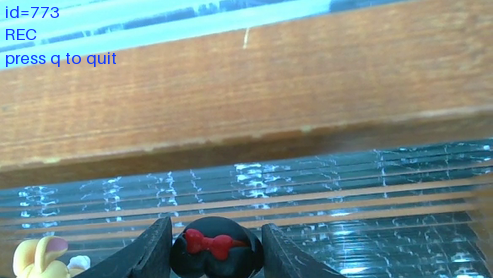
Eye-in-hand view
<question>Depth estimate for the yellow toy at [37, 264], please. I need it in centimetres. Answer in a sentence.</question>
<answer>The yellow toy at [37, 264] appears at a camera distance of 14.4 centimetres.</answer>
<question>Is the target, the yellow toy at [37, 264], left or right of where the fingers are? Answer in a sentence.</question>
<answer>With respect to the fingers, the yellow toy at [37, 264] is located on the left.</answer>
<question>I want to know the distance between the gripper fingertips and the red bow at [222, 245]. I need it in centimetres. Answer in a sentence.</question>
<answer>The separation between the fingertips and the red bow at [222, 245] measures 2.3 centimetres.</answer>
